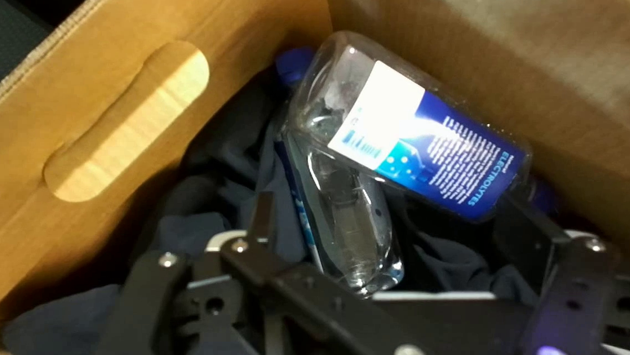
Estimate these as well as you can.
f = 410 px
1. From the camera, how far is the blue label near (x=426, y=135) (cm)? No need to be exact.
Approximately 21 centimetres.
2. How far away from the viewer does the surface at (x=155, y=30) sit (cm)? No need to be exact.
Approximately 20 centimetres.
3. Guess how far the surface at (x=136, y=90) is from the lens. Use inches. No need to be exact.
Approximately 8 inches.
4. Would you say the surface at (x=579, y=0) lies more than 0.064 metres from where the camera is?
Yes.
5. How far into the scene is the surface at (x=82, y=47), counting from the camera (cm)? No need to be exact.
Approximately 17 centimetres.
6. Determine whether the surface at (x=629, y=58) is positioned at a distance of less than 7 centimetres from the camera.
No.
